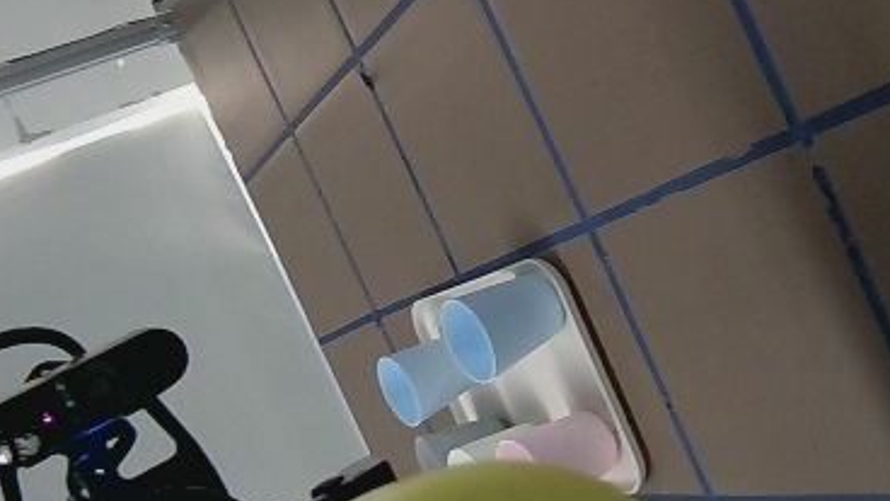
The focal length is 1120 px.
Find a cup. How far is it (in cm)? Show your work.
Location: (499, 323)
Endpoints: (450, 352), (553, 287)
Apparent size = sqrt((553 - 450)**2 + (352 - 287)**2) = 122 px
True size ~ 10.3 cm
Distance from the camera = focal length * true size / apparent size = 1120 * 10.3 / 122 = 94.6 cm
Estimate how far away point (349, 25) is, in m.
1.072
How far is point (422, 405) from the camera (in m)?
1.100
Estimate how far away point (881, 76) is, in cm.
58.8
